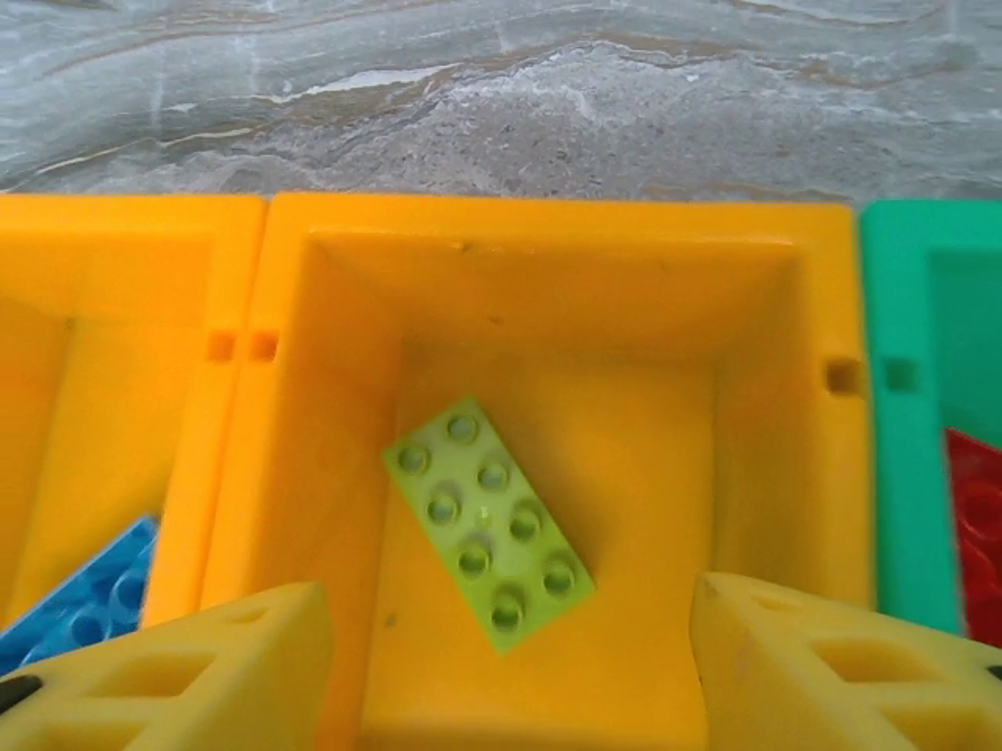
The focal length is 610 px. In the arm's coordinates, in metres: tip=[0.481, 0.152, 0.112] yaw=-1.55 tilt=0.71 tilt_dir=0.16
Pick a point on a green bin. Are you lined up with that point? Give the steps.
Green bin: pixel (896, 438)
Spot straight below the gripper: (540, 580)
Offset right in the image ≈ 0.068 m
Offset up in the image ≈ 0.026 m
Image right, in the arm's axes = (cos(yaw), sin(yaw)) = (cos(-1.55), sin(-1.55)) = (0.021, -1.000)
Image up, in the arm's axes = (-sin(yaw), cos(yaw)) = (1.000, 0.021)
Move = offset right × image right + offset up × image up = 0.068 × (0.021, -1.000) + 0.026 × (1.000, 0.021) = (0.027, -0.067) m
New position = tip + move = (0.481, 0.152) + (0.027, -0.067) = (0.508, 0.085) m
Length of the move = √(0.027² + (-0.067)²) = 0.072 m
Lined up (within 0.02 m)? 0.072 ≥ 0.02, so no
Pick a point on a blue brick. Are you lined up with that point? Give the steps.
Blue brick: pixel (86, 603)
Spot straight below the gripper: (540, 580)
Offset right in the image ≈ -0.128 m
Offset up in the image ≈ -0.005 m
Image right, in the arm's axes = (cos(yaw), sin(yaw)) = (cos(-1.55), sin(-1.55)) = (0.021, -1.000)
Image up, in the arm's axes = (-sin(yaw), cos(yaw)) = (1.000, 0.021)
Move = offset right × image right + offset up × image up = -0.128 × (0.021, -1.000) + (-0.005) × (1.000, 0.021) = (-0.008, 0.128) m
New position = tip + move = (0.481, 0.152) + (-0.008, 0.128) = (0.473, 0.280) m
Length of the move = √((-0.008)² + 0.128²) = 0.128 m
Lined up (within 0.02 m)? 0.128 ≥ 0.02, so no
